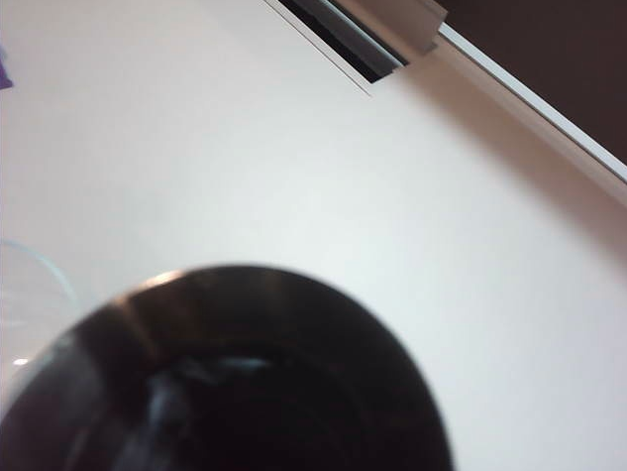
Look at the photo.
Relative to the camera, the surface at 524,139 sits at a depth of 478 mm.
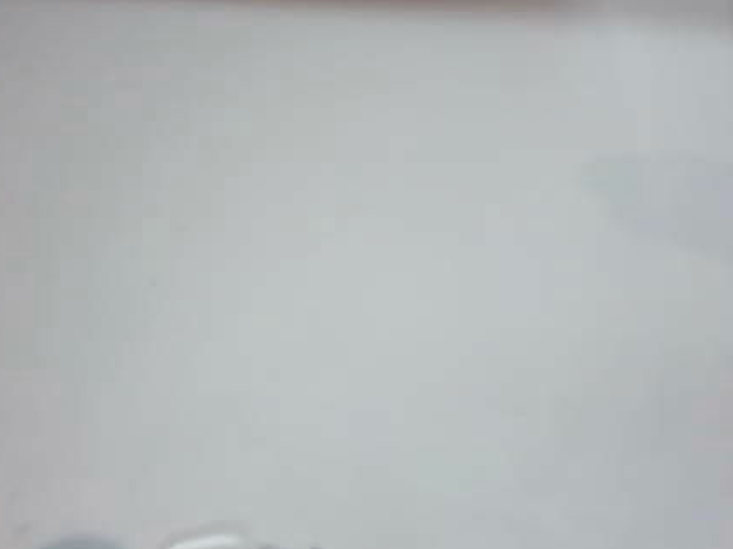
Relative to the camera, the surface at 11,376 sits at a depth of 316 mm.
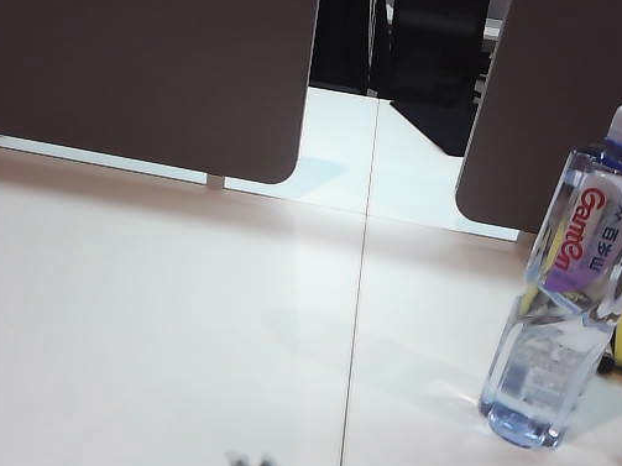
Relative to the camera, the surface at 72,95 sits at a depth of 682 mm.
